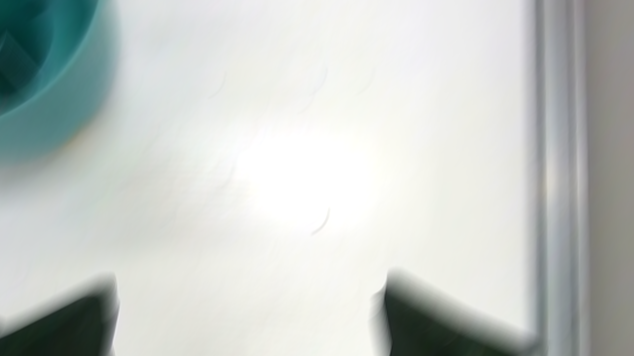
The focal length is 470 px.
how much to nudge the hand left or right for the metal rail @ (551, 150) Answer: Right by 9.8 inches.
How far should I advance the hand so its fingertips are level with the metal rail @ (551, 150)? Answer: 8.6 inches.
